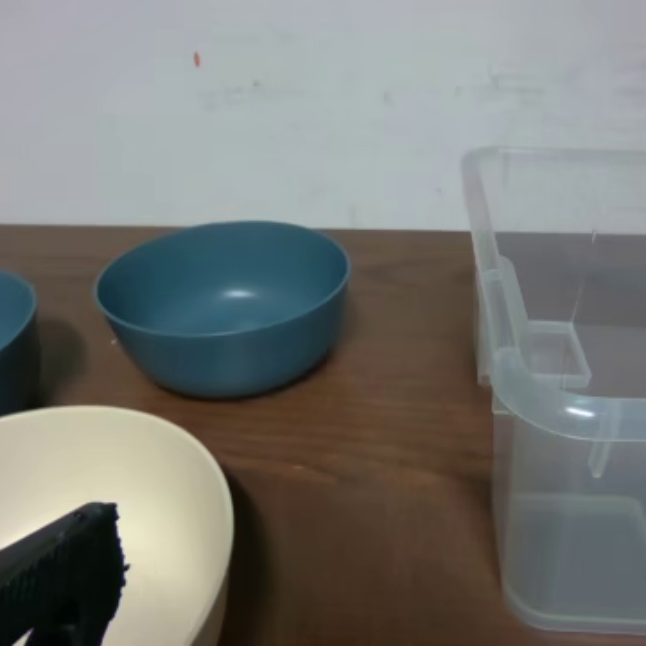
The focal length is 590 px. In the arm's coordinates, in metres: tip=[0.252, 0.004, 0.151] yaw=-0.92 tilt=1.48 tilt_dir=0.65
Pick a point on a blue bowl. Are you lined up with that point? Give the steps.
Blue bowl: at (223, 295)
Where the gripper would land if lowered vertically: below the image
Error right in the image ≈ -0.127 m
Error up in the image ≈ 0.348 m
Image right, in the arm's axes = (cos(yaw), sin(yaw)) = (cos(-0.92), sin(-0.92)) = (0.606, -0.796)
Image up, in the arm's axes = (-sin(yaw), cos(yaw)) = (0.796, 0.606)
Move = error right × image right + error up × image up = -0.127 × (0.606, -0.796) + 0.348 × (0.796, 0.606) = (0.200, 0.312) m
Target = tip + move = (0.252, 0.004) + (0.200, 0.312) = (0.452, 0.316) m
Distance to move = √(0.200² + 0.312²) = 0.371 m
Lined up (within 0.02 m)? 0.371 ≥ 0.02, so no
